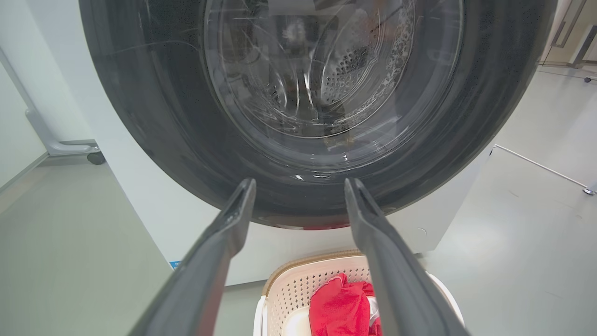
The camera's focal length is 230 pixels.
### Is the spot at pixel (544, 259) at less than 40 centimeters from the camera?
No

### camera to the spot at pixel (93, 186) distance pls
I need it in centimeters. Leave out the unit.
82.2

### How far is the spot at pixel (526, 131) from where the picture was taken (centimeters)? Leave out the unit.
122.7

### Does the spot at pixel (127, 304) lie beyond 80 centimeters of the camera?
No

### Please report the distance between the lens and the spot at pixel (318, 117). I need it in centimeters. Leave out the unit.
34.3

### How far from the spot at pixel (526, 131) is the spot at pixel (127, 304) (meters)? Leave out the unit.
1.916

